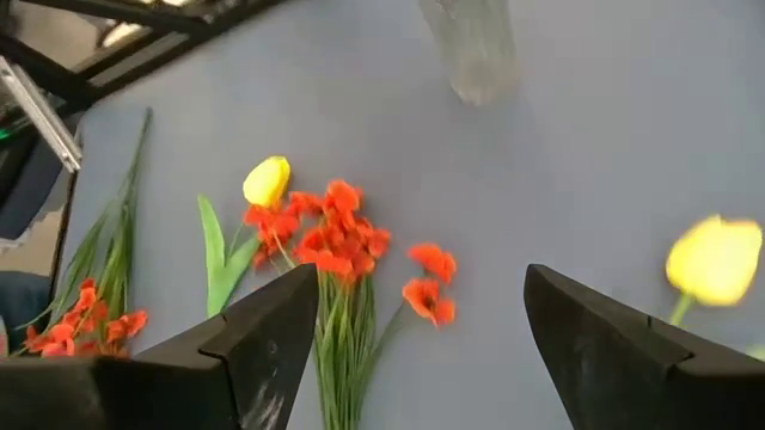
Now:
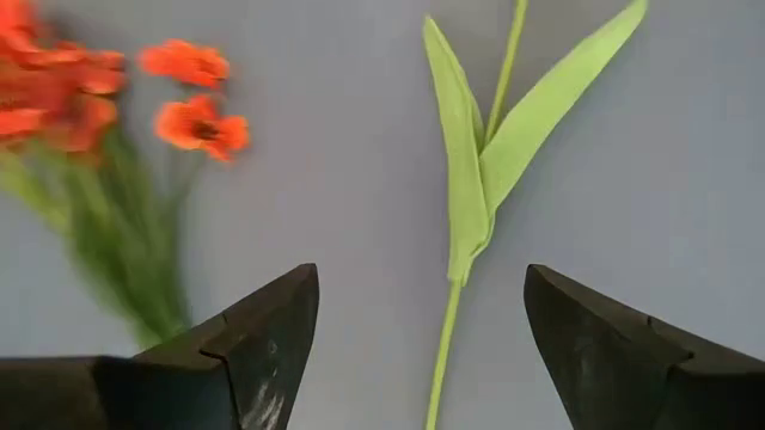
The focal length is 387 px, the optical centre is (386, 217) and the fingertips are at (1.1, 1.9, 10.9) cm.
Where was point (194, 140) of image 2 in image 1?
[422, 308]
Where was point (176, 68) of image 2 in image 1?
[426, 260]
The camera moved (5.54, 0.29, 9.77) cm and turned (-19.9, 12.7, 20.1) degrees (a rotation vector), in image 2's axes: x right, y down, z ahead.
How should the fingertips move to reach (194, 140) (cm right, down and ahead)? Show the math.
In image 1: (422, 308)
Lens distortion: small
Corrected for the turn = (422, 308) rotated by (19.9, -12.7, -20.1) degrees = (342, 171)
Parallax in x = 342 - 194 = 148 px
Pixels from centre = 342 - 386 = -44 px
Depth = (focal length * move right - pixels from centre * move ahead) / parallax = (387 * 5.54 - (-44) * 9.77) / 148 = (2143.98 - (-429.88)) / 148 = 2573.86 / 148 = 17.4 cm
Right of the camera = (x - centre x) * depth / focal length = (194 - 386) * 17.4 / 387 = -8.6 cm
Down from the camera = (y - centre y) * depth / focal length = (140 - 217) * 17.4 / 387 = -3.5 cm
From the fingertips = (right, down, depth) - fingertips = (-8.6, -3.5, 17.4) - (1.1, 1.9, 10.9) = (-9.7, -5.4, 6.5) cm
If I closed now, would that point be between the fingertips? no
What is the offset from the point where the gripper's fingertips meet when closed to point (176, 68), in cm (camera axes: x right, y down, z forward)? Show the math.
In image 1: (426, 260)
Lens distortion: small
Corrected for the turn = (426, 260) rotated by (19.9, -12.7, -20.1) degrees = (329, 124)
Parallax in x = 329 - 176 = 153 px
Pixels from centre = 329 - 386 = -57 px
Depth = (focal length * move right - pixels from centre * move ahead) / parallax = (387 * 5.54 - (-57) * 9.77) / 153 = (2143.98 - (-556.89)) / 153 = 2700.87 / 153 = 17.7 cm
Right of the camera ≈ -9.8 cm
Down from the camera ≈ -6.8 cm
From the fingertips = (right, down, depth) - fingertips = (-9.8, -6.8, 17.7) - (1.1, 1.9, 10.9) = (-10.9, -8.7, 6.8) cm
If I closed now, would that point be between the fingertips? no
